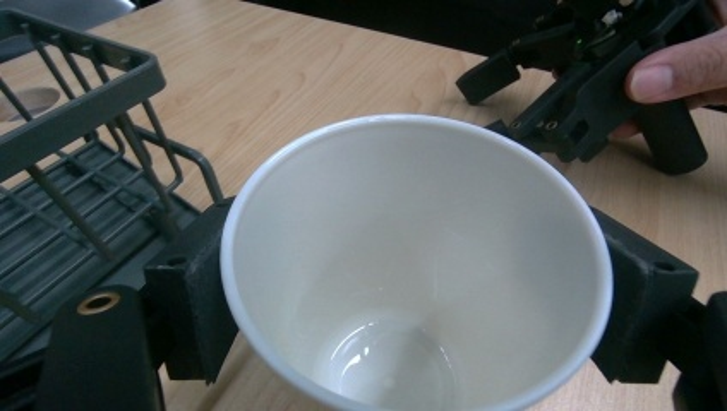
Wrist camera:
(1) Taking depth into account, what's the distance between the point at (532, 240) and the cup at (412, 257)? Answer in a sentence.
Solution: The distance of the point at (532, 240) from the cup at (412, 257) is about 3.6 cm.
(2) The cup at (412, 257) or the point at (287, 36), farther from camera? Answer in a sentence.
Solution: Between the cup at (412, 257) and the point at (287, 36), the one lying at greater depth is the point at (287, 36).
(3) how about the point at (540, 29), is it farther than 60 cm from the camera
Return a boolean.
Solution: false
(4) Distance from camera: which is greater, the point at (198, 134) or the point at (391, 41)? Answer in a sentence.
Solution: Depth comparison of the point at (198, 134) and the point at (391, 41): the farther is the point at (391, 41).
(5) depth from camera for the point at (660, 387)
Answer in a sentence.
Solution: Along the camera's viewing axis, the point at (660, 387) is 14.5 cm out.
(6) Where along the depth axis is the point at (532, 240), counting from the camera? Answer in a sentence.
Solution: The point at (532, 240) sits 8.3 cm from the camera.
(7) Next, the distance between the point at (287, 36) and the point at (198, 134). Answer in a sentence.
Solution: The point at (287, 36) and the point at (198, 134) sit about 16.2 cm from each other.
